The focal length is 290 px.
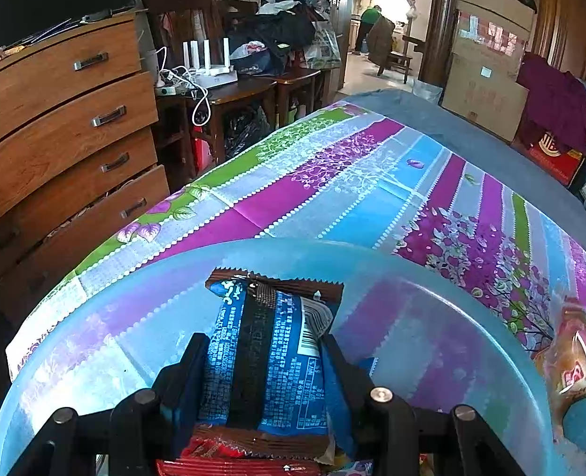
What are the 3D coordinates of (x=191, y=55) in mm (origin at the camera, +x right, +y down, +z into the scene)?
(-429, -844, 1059)

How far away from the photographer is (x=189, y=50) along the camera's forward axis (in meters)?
1.054

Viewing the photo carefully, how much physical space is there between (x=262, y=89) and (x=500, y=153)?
1014 millimetres

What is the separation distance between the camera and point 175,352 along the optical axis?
0.232m

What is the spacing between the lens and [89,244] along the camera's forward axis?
2.776 ft

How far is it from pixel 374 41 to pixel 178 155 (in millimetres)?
3490

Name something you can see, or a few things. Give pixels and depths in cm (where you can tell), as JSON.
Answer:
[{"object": "striped floral cloth", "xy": [362, 191], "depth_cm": 45.9}, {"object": "translucent blue bowl", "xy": [432, 313]}, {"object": "pink pastry packet", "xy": [578, 369]}, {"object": "blue snack packet", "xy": [268, 355], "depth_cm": 9.9}]

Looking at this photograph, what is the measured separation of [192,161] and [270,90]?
52.1 cm

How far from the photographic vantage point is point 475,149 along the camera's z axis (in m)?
0.739

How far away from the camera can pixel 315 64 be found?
1.564 metres

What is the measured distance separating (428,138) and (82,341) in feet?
2.737

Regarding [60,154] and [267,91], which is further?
[267,91]

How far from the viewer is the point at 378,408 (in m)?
0.067

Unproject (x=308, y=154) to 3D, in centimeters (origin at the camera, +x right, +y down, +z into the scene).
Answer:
(2.9, -15.2, 51.3)

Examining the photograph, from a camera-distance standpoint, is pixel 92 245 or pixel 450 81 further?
pixel 450 81

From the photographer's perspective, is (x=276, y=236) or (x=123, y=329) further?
(x=276, y=236)

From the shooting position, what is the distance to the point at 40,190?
59.5 centimetres

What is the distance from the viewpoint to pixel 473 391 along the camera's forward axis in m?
0.198
